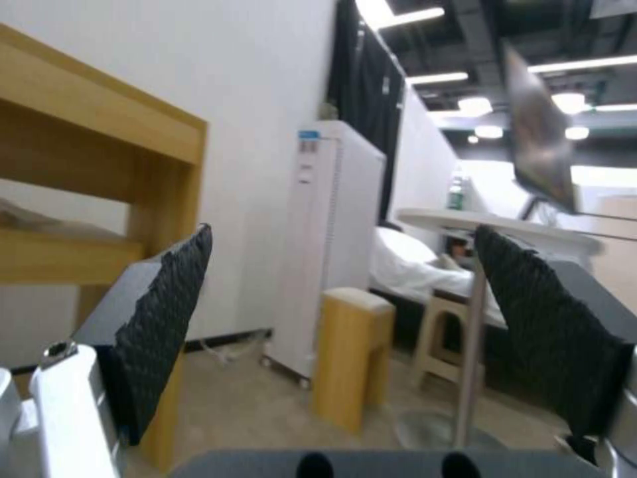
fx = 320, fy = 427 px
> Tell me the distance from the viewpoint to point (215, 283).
1891 millimeters.
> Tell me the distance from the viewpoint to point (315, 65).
2374 millimeters.
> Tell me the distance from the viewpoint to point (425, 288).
2448 millimeters.
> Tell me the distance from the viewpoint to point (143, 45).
1433 millimeters.
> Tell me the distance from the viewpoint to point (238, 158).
1918 millimeters.
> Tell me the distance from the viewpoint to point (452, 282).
2345 millimeters.
